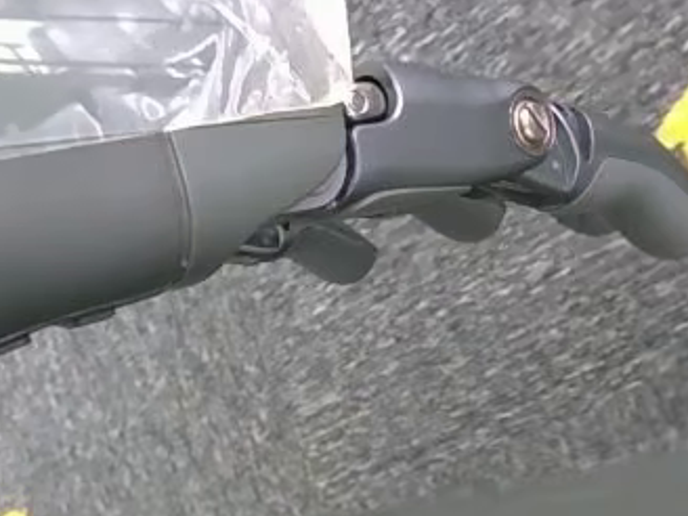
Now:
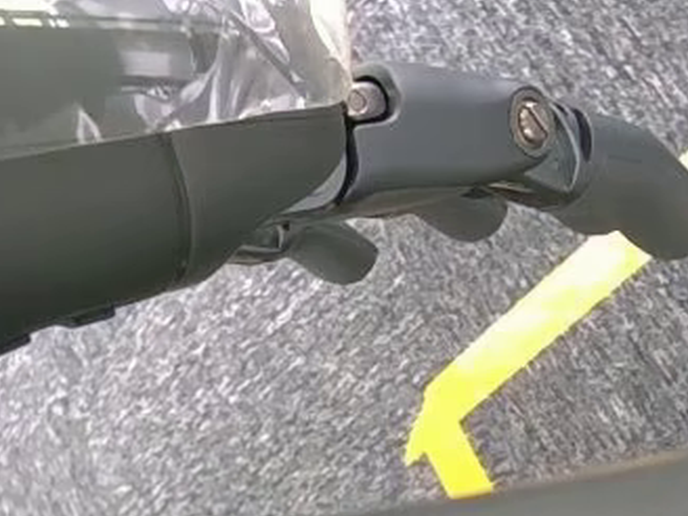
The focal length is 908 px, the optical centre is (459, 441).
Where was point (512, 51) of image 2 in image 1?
out of view
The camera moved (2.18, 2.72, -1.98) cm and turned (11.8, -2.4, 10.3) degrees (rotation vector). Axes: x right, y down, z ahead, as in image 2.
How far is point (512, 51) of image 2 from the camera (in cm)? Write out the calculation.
Match in image 1: out of view, so can't triangulate
Depth by eye ≈ 51.9 cm
